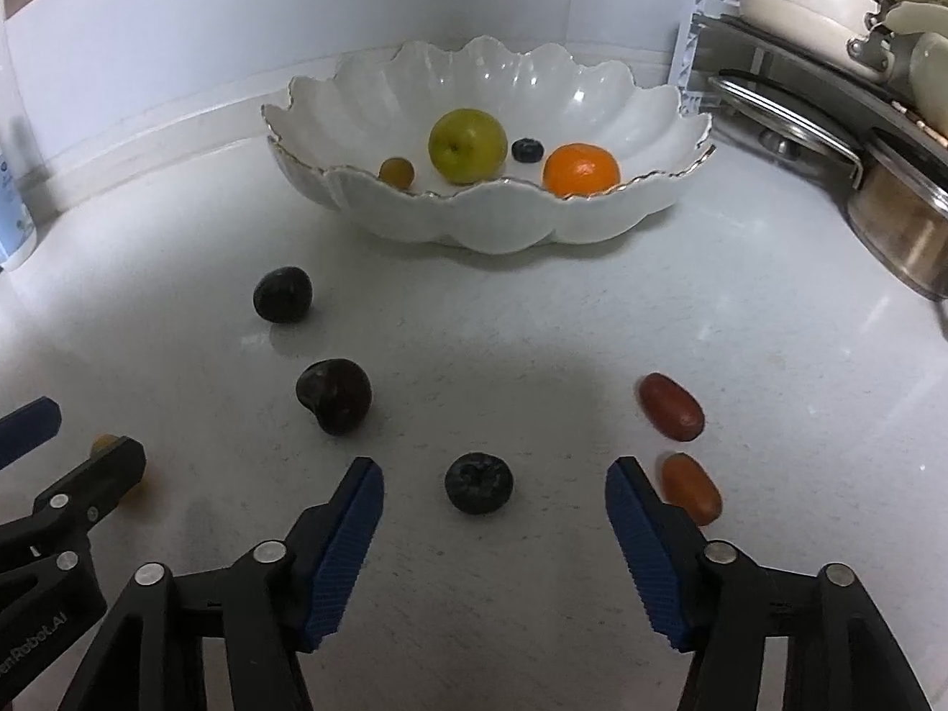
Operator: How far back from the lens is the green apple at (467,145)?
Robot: Around 23.9 cm
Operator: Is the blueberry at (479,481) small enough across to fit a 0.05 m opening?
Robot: Yes
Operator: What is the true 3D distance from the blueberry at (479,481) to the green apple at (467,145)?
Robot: Around 18.8 cm
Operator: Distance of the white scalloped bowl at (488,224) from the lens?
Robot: Around 17.8 cm
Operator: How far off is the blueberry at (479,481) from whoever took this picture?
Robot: Around 14.0 cm
